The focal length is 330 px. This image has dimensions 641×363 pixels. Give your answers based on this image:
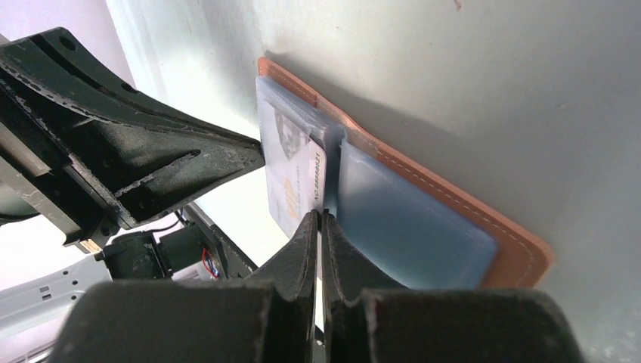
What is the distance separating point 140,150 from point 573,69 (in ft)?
0.596

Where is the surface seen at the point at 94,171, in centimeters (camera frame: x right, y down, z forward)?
(-11.4, -0.5, 16.1)

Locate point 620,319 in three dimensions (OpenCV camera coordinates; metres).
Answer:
(0.072, 0.033, 0.078)

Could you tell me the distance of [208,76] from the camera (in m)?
0.269

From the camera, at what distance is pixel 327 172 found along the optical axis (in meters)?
0.143

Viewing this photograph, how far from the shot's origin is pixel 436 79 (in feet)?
0.317

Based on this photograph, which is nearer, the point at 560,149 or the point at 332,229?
the point at 560,149

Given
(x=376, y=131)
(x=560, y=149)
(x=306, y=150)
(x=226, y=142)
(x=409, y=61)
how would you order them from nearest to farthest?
1. (x=560, y=149)
2. (x=409, y=61)
3. (x=376, y=131)
4. (x=306, y=150)
5. (x=226, y=142)

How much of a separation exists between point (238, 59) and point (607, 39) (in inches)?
7.43

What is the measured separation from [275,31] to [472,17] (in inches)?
4.13

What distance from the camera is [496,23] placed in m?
0.078

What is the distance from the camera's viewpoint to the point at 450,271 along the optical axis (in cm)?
10.9

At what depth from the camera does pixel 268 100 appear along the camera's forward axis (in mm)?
165

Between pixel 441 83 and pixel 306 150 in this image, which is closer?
pixel 441 83

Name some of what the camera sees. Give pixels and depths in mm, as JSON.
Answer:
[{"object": "VIP card", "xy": [291, 178], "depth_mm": 171}]

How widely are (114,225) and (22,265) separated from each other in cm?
70.3

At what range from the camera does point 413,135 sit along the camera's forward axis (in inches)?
4.38

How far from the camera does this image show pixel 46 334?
0.690 meters
